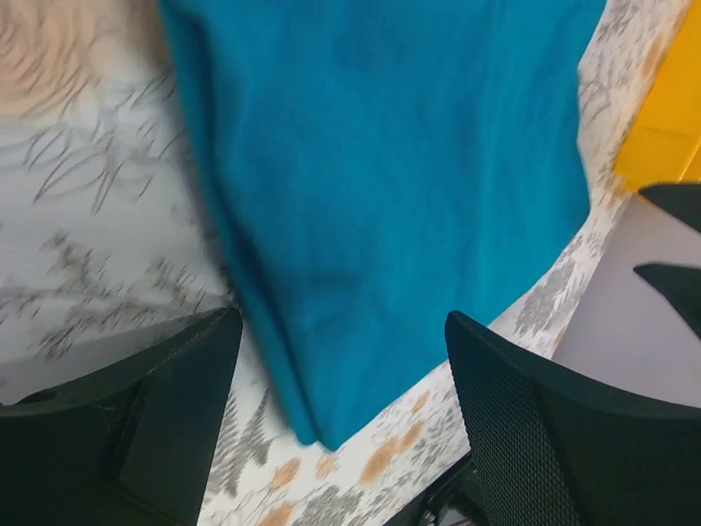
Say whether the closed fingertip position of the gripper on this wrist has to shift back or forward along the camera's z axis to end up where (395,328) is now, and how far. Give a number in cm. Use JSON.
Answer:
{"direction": "forward", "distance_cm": 3.9}

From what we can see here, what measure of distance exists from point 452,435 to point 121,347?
1.313 feet

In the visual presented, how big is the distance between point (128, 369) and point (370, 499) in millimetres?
312

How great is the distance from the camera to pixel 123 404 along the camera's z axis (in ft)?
0.244

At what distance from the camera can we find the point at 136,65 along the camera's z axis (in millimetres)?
98

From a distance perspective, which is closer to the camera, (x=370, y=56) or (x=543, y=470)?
(x=543, y=470)

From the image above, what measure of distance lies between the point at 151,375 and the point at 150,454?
0.016 meters

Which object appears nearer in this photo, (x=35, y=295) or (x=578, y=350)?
(x=35, y=295)

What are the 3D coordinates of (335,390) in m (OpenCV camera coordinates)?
(-0.003, 0.051, 0.177)

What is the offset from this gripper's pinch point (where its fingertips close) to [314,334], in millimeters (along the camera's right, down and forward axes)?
(-9, 7, 10)

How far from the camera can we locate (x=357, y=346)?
17.7cm

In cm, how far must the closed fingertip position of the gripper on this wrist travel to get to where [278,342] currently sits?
2.4

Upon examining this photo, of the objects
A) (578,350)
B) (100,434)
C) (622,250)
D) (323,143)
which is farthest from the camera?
(578,350)

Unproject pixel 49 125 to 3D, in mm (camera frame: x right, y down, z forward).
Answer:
(-63, -30, 91)

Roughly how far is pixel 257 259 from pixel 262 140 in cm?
3.7

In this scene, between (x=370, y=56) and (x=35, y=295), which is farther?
(x=370, y=56)

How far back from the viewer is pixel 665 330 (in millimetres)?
634

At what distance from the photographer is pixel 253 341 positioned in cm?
16.6

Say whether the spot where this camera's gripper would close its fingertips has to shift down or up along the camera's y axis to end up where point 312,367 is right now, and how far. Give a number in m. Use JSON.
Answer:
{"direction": "down", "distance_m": 0.020}

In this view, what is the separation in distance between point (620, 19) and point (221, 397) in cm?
35.8

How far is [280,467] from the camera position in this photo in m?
0.221

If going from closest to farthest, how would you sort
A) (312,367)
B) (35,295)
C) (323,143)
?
1. (35,295)
2. (323,143)
3. (312,367)

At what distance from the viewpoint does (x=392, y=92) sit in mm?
141

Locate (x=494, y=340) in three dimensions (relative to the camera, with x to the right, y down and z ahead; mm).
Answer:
(40, 19, 111)

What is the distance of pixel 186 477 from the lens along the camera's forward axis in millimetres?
105

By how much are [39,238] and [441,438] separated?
403mm

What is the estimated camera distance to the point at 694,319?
0.794 ft
